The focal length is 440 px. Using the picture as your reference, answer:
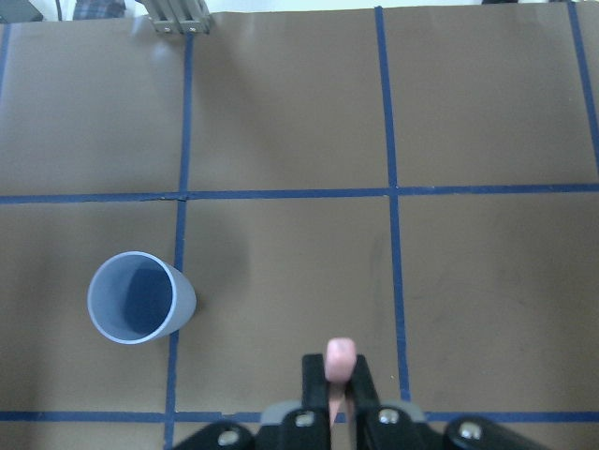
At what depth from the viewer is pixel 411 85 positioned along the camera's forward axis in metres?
0.52

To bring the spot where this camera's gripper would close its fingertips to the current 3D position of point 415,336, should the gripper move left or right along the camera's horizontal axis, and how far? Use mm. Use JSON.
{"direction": "right", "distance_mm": 108}

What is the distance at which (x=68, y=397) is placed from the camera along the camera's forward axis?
463 millimetres

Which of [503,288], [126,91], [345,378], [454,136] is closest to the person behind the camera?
[345,378]

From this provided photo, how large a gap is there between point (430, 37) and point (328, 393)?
1.681 feet

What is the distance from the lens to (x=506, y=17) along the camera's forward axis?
535mm

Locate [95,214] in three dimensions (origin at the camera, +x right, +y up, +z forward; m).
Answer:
(-0.239, 0.013, 0.506)

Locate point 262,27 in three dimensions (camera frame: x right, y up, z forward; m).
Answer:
(-0.049, 0.248, 0.548)

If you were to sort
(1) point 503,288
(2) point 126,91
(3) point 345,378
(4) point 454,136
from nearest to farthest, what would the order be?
(3) point 345,378 < (1) point 503,288 < (4) point 454,136 < (2) point 126,91

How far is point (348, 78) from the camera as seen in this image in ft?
1.73

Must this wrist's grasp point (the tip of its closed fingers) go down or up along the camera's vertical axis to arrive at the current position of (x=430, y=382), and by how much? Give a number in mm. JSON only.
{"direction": "down", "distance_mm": 105}

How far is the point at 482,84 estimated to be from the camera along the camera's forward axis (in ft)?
1.70

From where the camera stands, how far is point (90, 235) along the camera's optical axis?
501 mm

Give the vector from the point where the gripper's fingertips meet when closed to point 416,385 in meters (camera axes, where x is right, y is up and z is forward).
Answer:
(0.106, -0.108, 0.289)

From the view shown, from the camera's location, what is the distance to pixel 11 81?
549 mm

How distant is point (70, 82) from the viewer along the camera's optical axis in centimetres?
54.5

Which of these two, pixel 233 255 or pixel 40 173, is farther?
pixel 40 173

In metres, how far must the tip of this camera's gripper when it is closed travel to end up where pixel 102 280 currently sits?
0.30

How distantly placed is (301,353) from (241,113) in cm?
28.7

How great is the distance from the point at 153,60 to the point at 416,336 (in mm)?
454

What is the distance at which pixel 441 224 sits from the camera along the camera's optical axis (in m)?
0.48

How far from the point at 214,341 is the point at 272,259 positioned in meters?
0.11

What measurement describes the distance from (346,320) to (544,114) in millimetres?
331

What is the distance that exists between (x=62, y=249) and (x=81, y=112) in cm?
17.0

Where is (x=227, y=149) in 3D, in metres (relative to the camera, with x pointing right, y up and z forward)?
(-0.087, 0.089, 0.515)

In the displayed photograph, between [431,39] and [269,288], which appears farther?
[431,39]

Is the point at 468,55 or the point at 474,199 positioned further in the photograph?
the point at 468,55
